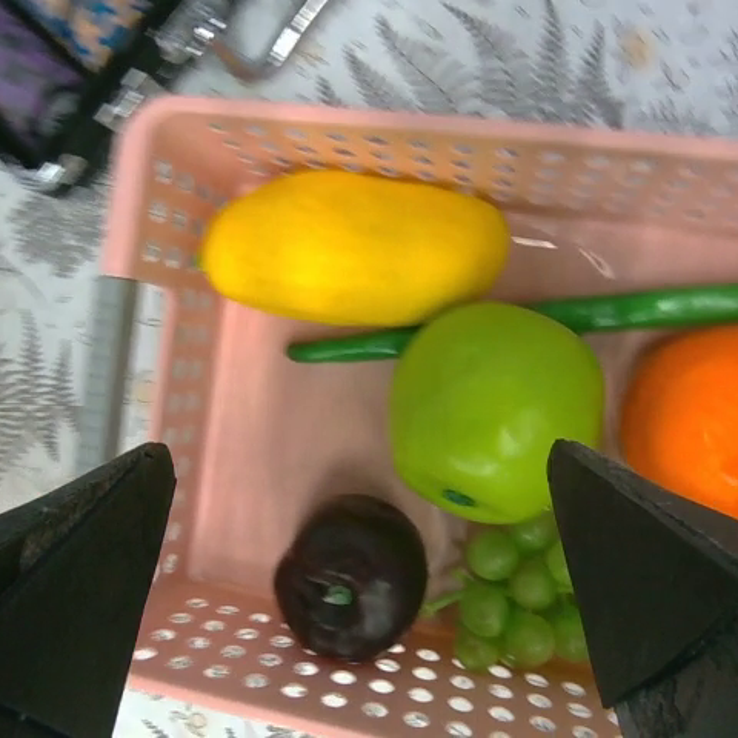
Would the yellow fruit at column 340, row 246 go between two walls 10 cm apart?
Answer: Yes.
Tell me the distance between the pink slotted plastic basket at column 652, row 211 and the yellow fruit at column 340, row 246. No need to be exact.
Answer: 12 cm.
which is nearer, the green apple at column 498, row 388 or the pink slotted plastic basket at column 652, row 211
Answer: The green apple.
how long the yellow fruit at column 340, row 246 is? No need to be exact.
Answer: 11 cm.
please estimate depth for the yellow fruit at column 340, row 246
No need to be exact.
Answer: 24 cm.
